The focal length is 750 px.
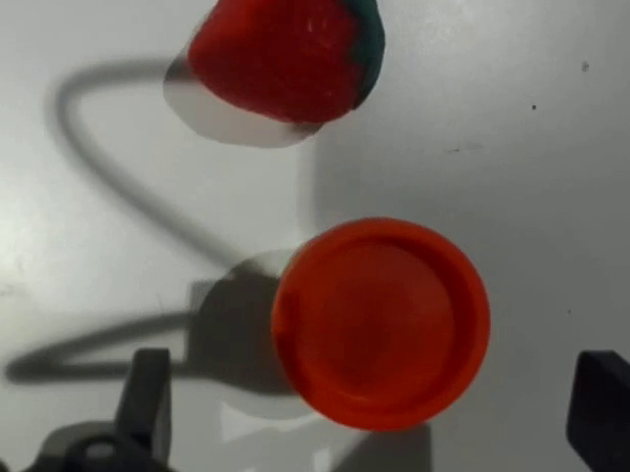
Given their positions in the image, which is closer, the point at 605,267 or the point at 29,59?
the point at 29,59

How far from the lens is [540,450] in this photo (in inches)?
9.59

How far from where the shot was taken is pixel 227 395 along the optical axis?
22.7 centimetres

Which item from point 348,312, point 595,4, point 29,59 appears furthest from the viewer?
point 595,4

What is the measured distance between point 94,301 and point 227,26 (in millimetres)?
90

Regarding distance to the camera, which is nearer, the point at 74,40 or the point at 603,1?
the point at 74,40

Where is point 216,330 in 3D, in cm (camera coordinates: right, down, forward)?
(-3.0, 2.9, 22.5)

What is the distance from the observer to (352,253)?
0.583 feet

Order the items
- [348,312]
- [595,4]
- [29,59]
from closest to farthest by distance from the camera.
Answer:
1. [348,312]
2. [29,59]
3. [595,4]

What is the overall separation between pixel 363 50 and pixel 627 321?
0.412 ft

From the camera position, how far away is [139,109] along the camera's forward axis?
0.22 meters

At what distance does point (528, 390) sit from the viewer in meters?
0.24

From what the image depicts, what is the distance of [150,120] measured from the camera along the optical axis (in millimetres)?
217

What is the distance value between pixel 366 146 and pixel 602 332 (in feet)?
0.31

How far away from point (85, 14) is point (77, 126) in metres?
0.03

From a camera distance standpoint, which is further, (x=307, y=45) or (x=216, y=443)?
(x=216, y=443)

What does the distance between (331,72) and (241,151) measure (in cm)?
4.8

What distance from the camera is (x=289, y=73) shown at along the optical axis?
0.18 m

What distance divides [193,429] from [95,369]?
0.04 meters

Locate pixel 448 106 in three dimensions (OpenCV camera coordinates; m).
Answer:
(0.039, -0.038, 0.230)

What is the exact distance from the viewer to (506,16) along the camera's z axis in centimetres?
23.0

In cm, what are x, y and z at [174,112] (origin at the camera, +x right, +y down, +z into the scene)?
(-4.1, -3.6, 21.8)

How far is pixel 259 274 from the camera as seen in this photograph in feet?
0.74
